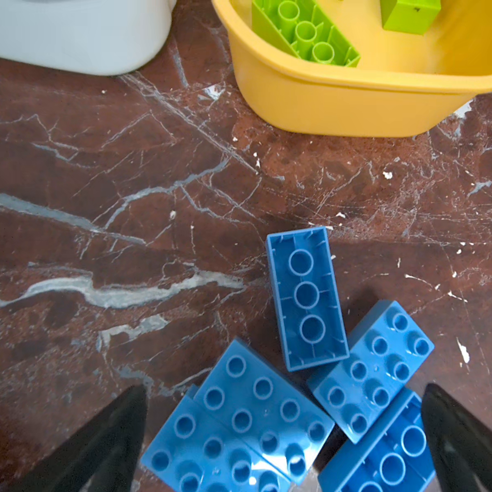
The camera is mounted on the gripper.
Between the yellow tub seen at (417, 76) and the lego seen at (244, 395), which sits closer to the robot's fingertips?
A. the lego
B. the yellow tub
A
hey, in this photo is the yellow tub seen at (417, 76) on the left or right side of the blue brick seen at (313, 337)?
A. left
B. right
B
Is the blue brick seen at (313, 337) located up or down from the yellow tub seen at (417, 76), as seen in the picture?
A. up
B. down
B
